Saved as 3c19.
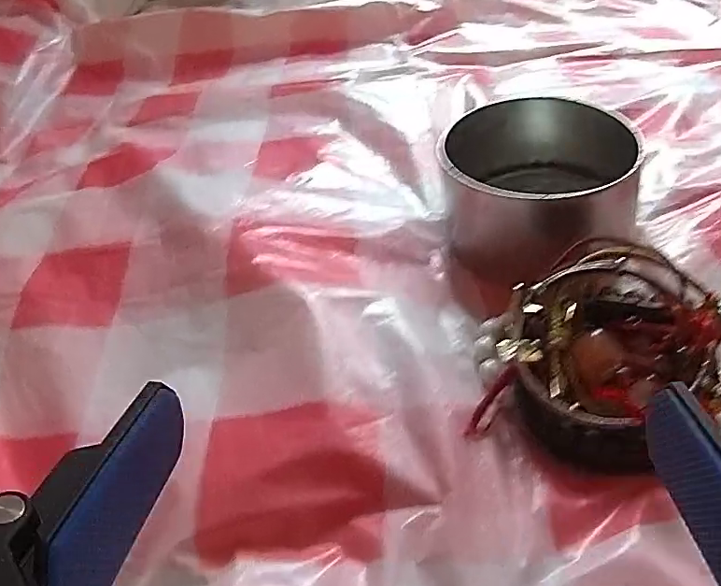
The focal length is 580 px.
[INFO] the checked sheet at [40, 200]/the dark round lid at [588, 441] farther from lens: the checked sheet
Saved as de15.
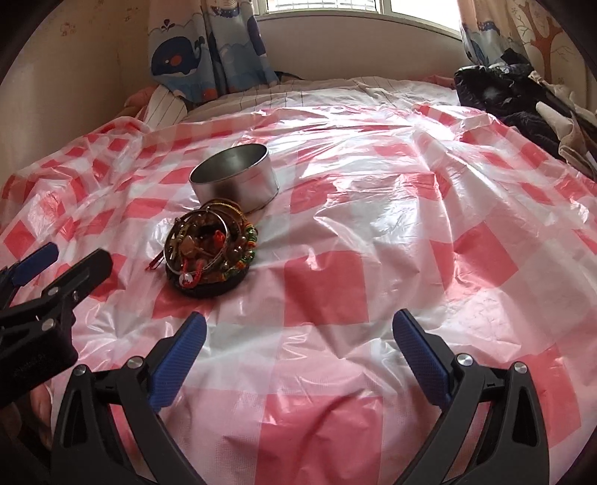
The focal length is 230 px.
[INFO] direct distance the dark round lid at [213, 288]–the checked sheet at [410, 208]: 176 millimetres
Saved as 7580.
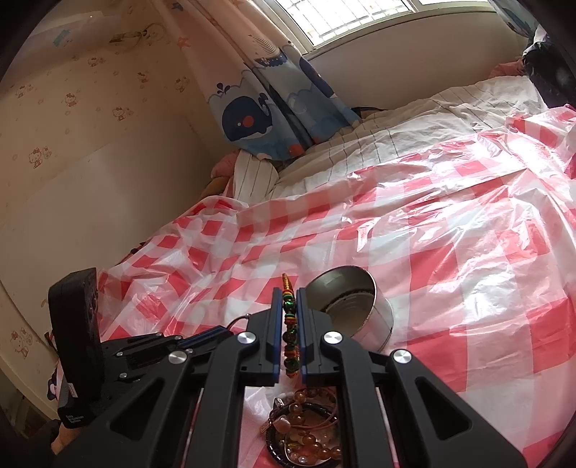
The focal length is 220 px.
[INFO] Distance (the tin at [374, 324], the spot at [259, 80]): 936 millimetres
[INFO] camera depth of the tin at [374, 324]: 164 millimetres
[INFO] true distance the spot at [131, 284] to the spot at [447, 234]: 590 millimetres
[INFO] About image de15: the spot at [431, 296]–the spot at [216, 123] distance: 581 millimetres
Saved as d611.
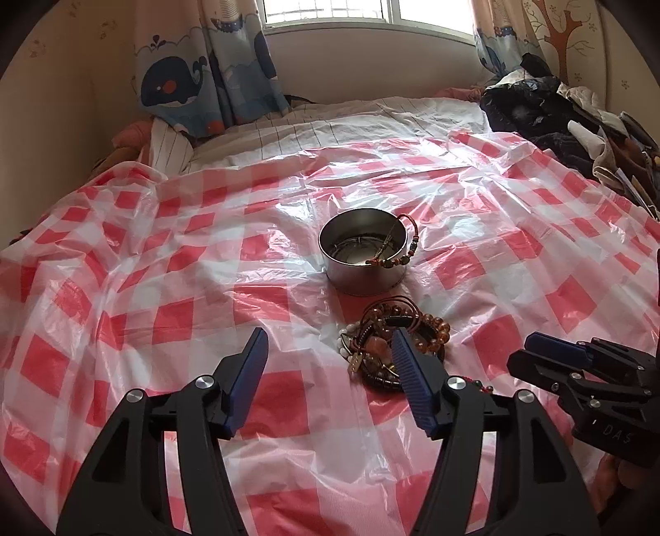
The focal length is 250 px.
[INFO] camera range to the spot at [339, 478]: 133 millimetres
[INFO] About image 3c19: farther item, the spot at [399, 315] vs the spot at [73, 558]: the spot at [399, 315]
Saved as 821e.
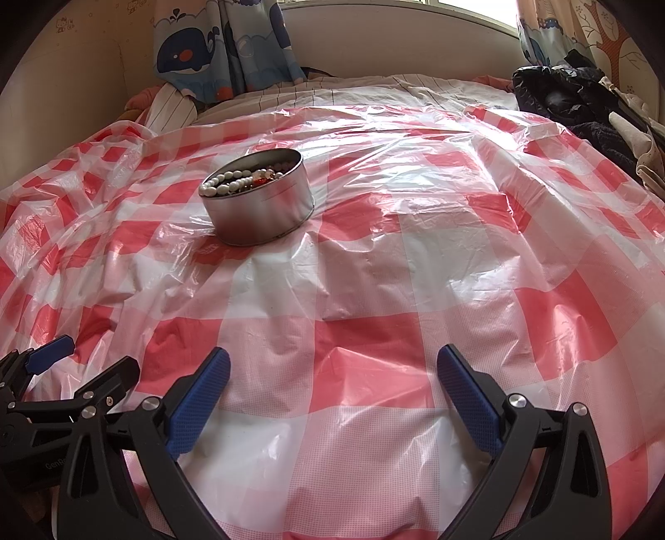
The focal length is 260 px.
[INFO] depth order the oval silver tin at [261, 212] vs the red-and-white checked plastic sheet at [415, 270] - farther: the oval silver tin
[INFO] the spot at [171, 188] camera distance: 280 millimetres
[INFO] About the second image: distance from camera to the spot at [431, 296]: 126 millimetres
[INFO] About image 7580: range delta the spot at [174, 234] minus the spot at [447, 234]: 370 millimetres
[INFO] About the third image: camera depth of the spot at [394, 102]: 732 millimetres
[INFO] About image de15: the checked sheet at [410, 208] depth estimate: 184 millimetres
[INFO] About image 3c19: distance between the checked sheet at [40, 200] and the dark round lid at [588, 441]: 317 millimetres
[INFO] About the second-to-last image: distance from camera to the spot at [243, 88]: 718 millimetres
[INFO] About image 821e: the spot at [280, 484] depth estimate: 76 millimetres
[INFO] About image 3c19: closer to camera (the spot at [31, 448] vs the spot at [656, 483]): the spot at [656, 483]
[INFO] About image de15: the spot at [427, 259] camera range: 146 millimetres
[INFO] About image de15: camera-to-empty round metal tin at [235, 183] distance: 218 millimetres
